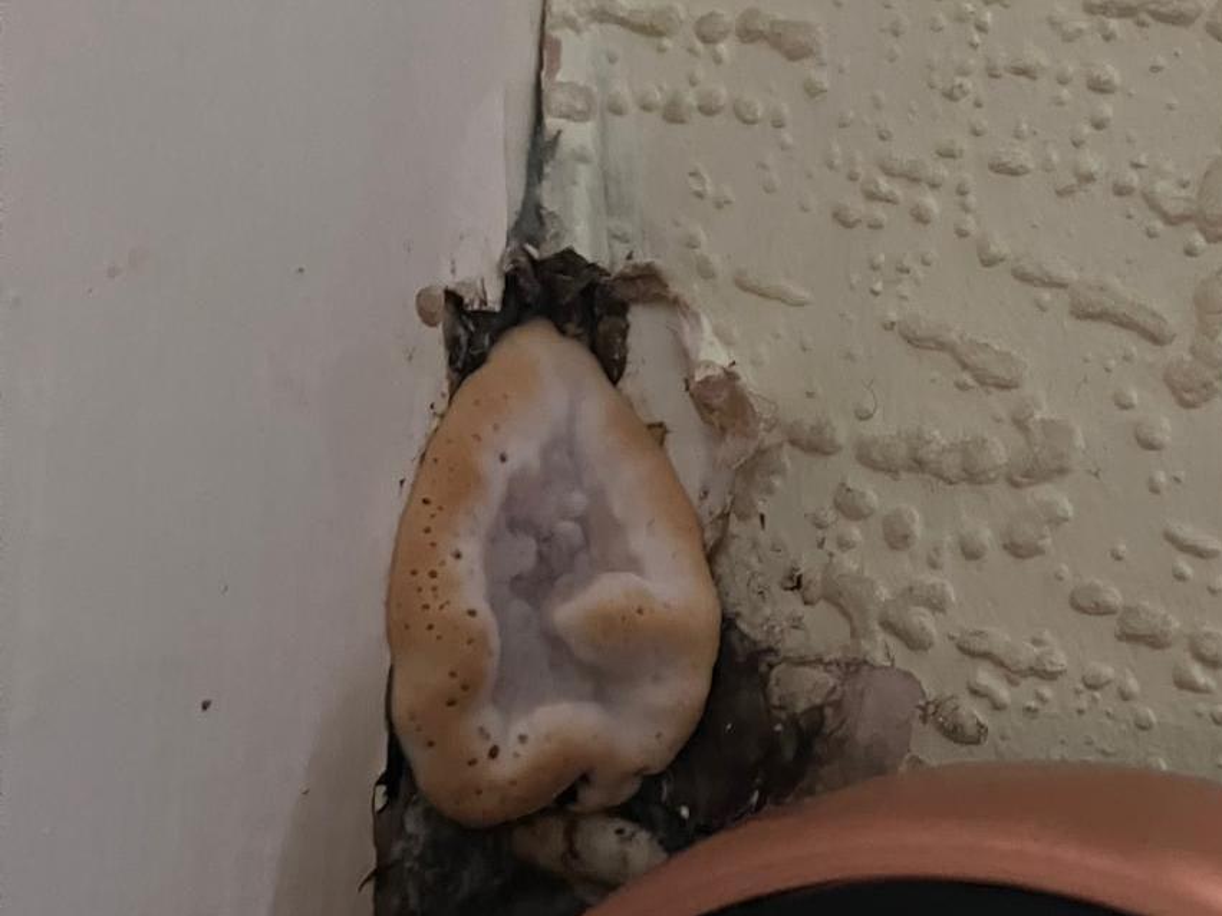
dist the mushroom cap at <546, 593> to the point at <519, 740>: 0.009 meters
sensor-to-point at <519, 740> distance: 0.138 meters
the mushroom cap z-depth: 0.140 meters
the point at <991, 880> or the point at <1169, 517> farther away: the point at <1169, 517>
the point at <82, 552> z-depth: 0.121 meters
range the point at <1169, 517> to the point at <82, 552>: 0.059 meters
